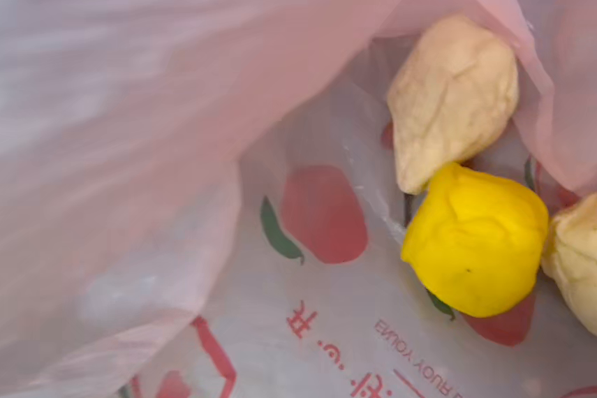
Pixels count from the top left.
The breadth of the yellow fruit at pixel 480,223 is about 6.2 cm.
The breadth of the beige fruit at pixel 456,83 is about 6.1 cm.
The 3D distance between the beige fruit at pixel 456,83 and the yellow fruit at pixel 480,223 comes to 6.8 cm.
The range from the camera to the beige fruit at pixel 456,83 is 23.3 cm.
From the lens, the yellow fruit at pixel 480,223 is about 21.4 cm away.
